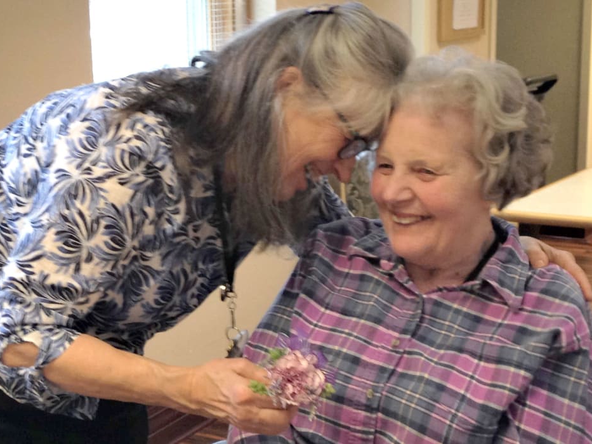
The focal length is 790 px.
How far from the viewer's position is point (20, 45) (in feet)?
7.03

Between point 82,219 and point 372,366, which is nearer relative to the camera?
point 82,219

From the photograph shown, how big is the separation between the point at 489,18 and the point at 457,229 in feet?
11.8

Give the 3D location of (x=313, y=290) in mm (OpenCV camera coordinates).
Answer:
(37, 143, 1640)

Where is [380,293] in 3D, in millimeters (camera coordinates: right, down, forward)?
(171, 146, 1597)

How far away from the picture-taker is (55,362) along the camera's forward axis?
1178 mm

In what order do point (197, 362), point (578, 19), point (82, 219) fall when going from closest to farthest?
point (82, 219) → point (197, 362) → point (578, 19)

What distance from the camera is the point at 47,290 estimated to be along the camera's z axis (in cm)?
117

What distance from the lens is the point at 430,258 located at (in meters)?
1.52

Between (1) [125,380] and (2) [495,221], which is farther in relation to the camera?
(2) [495,221]

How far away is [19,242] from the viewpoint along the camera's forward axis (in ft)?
3.93

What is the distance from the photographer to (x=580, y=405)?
53.4 inches

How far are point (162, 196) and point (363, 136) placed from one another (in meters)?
0.37

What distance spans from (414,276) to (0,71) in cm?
125

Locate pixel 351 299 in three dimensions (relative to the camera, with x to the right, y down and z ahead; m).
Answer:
(0.11, 0.16, 1.61)

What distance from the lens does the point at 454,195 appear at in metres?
1.46

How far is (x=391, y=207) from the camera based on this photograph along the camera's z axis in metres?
1.50

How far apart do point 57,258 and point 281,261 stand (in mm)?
2430

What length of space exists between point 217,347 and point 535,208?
1.41 meters

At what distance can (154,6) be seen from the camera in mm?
2959

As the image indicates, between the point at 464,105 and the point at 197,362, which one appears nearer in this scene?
the point at 464,105

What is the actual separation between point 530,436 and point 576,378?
5.1 inches

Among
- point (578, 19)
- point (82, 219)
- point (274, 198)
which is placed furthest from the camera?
point (578, 19)
